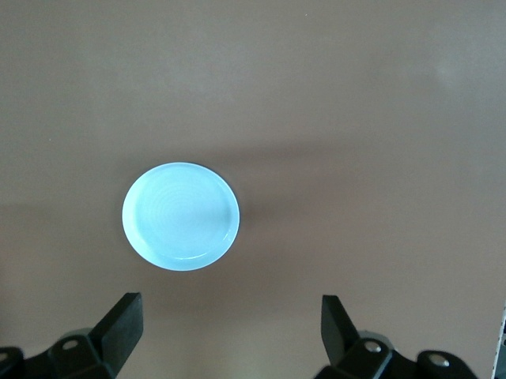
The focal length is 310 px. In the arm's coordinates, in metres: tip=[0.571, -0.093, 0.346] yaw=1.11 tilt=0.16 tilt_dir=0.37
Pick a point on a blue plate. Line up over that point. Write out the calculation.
Blue plate: at (179, 215)
Going straight down, the gripper lands at: (221, 182)
Offset right in the picture ≈ -0.070 m
Offset up in the picture ≈ -0.056 m
Picture right, in the arm's axes = (cos(yaw), sin(yaw)) = (cos(1.11), sin(1.11)) = (0.445, 0.896)
Picture up, in the arm's axes = (-sin(yaw), cos(yaw)) = (-0.896, 0.445)
Move = offset right * picture right + offset up * picture up = -0.070 * (0.445, 0.896) + (-0.056) * (-0.896, 0.445) = (0.019, -0.088) m
Goal = tip + move = (0.571, -0.093) + (0.019, -0.088) = (0.590, -0.181) m
Distance to move = sqrt(0.019^2 + (-0.088)^2) = 0.090 m
Lined up to begin with (within 0.02 m)? 0.090 >= 0.02, so no
